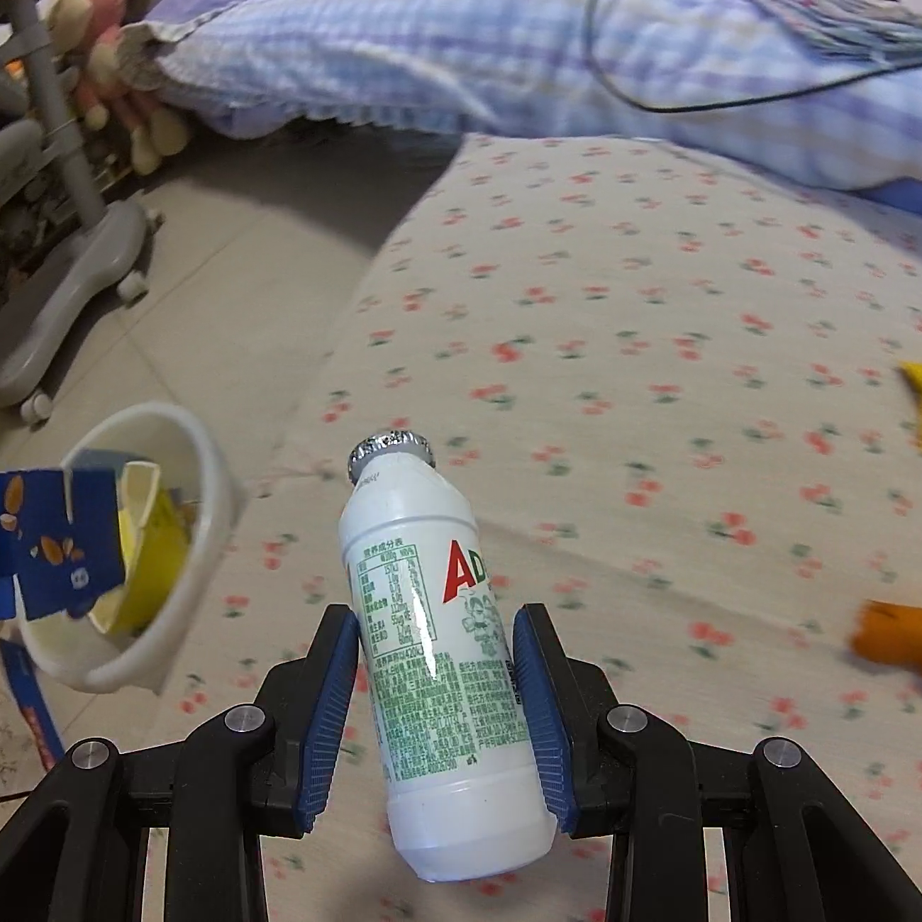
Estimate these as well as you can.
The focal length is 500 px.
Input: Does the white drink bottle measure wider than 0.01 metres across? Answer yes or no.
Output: yes
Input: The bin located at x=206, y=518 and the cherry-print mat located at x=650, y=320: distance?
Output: Somewhere around 0.24 metres.
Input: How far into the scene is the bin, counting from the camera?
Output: Depth: 0.23 metres.
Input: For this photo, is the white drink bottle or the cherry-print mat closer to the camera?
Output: the white drink bottle
